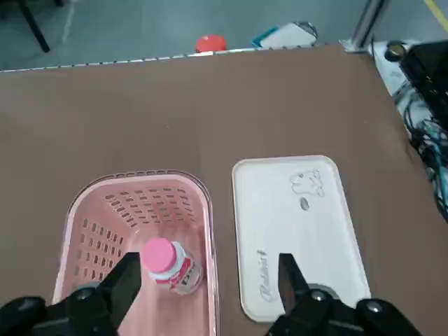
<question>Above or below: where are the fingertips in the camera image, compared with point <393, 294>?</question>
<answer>The fingertips appear above point <393, 294> in the camera image.</answer>
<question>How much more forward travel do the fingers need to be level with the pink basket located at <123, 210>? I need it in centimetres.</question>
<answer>Estimated 29.4 cm.</answer>
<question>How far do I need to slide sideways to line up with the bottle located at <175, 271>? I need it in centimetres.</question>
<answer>My estimate is 5.5 cm left.</answer>
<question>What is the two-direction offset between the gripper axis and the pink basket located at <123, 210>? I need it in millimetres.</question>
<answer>It's 168 mm left and 52 mm down in the gripper's frame.</answer>
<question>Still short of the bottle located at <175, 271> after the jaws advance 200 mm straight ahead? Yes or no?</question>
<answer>no</answer>
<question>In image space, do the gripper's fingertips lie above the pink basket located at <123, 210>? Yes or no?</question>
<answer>No.</answer>
